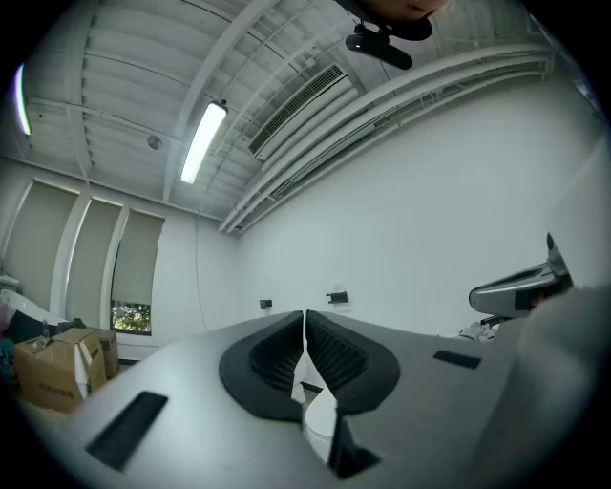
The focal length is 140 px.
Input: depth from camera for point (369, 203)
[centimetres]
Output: 126.9
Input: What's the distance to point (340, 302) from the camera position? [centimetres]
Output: 119.4
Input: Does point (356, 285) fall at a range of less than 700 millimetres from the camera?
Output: no
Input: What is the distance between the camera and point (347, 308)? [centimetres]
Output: 120.1
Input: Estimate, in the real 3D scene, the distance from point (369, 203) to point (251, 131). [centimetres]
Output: 159.0
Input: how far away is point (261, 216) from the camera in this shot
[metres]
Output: 2.478
